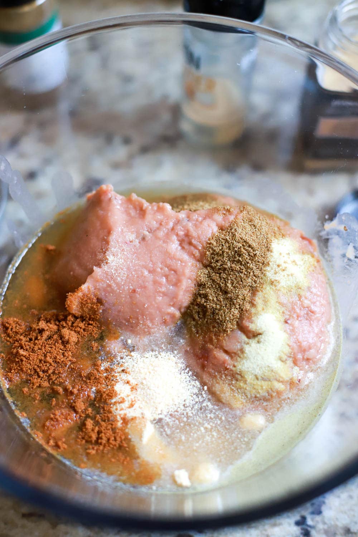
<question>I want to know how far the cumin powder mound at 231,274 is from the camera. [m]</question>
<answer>0.381</answer>
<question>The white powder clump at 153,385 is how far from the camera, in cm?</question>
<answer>37.6</answer>
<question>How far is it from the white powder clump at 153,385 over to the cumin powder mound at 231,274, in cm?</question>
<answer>6.7</answer>
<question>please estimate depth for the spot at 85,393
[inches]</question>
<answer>14.7</answer>
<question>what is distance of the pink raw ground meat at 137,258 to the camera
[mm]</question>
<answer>388</answer>
